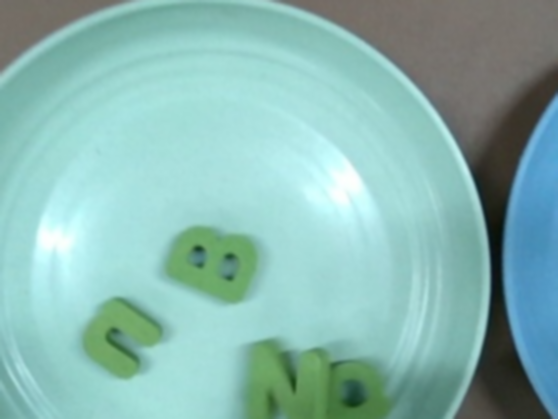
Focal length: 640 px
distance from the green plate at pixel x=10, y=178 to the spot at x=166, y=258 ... 2.4 in
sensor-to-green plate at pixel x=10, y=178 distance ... 9.1 in
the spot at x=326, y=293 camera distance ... 9.7 in
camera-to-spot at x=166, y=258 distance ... 9.5 in
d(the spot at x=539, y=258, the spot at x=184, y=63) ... 6.1 in
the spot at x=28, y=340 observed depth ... 9.2 in
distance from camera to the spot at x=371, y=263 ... 9.8 in
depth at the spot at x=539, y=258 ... 9.9 in
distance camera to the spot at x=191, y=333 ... 9.5 in
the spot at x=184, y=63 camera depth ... 9.5 in
